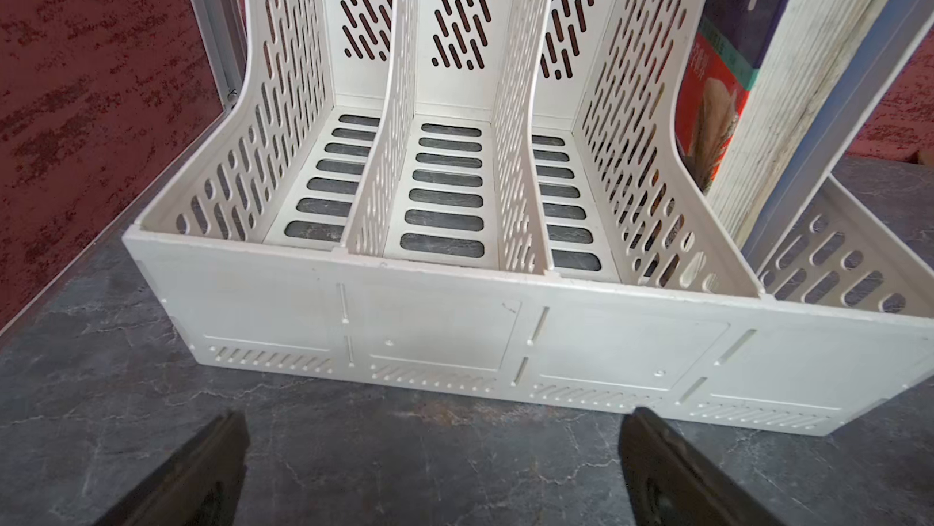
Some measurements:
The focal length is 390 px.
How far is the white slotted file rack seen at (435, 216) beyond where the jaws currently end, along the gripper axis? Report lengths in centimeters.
19.1
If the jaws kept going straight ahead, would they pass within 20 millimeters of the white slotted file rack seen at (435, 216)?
No
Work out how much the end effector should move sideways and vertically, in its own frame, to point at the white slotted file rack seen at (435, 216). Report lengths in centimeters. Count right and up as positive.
[0.2, -4.6]
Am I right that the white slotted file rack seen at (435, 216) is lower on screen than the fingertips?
No
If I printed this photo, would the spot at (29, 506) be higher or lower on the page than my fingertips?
Lower
